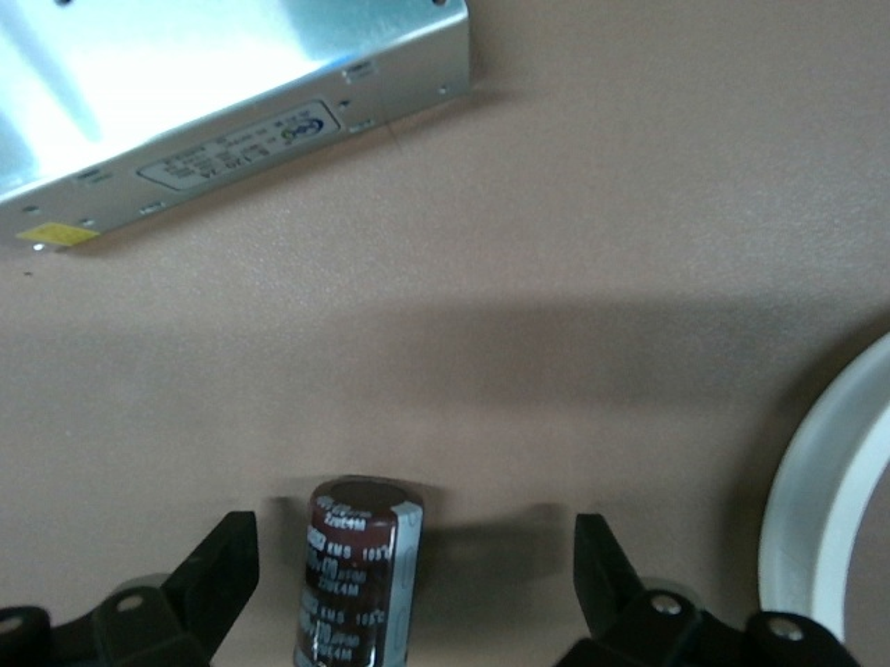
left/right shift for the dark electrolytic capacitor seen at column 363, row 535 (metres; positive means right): -0.011
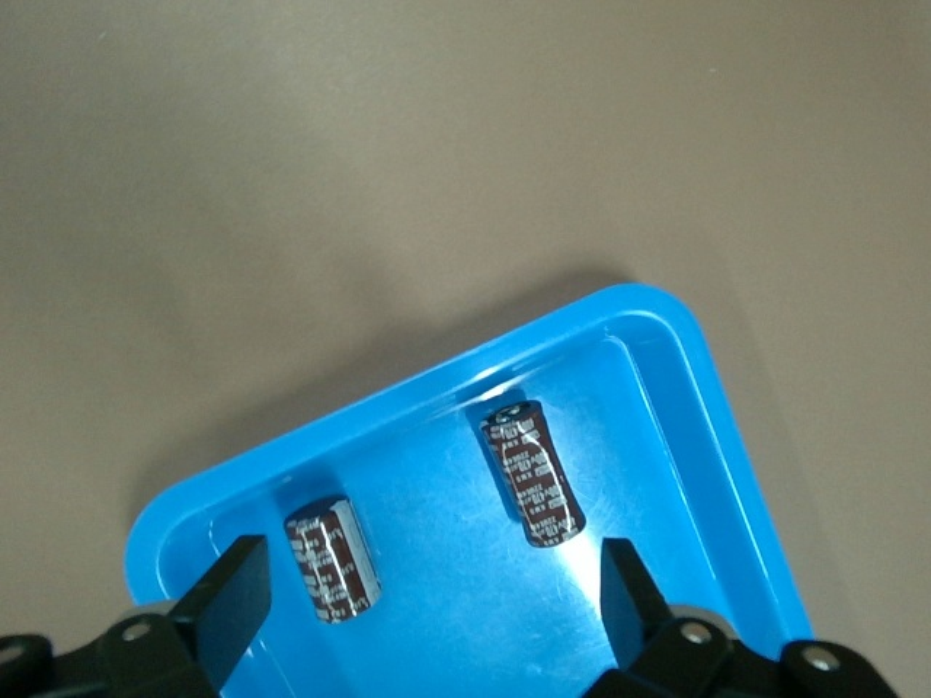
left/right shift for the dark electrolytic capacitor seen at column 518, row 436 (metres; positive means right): 0.031
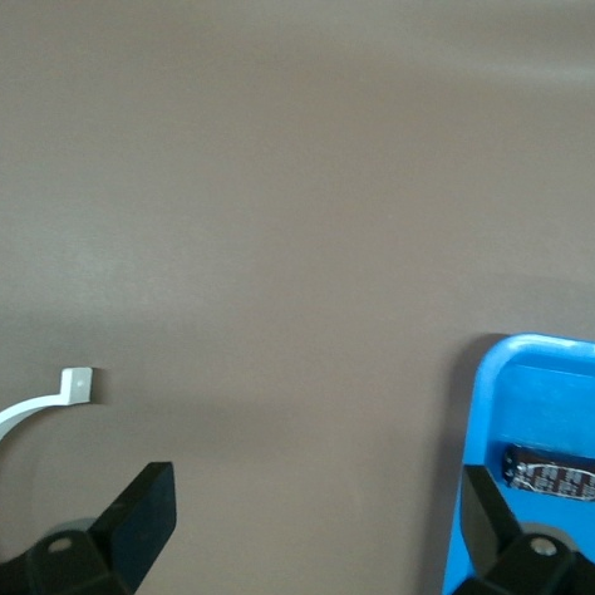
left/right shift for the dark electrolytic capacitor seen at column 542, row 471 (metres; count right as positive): 0.141
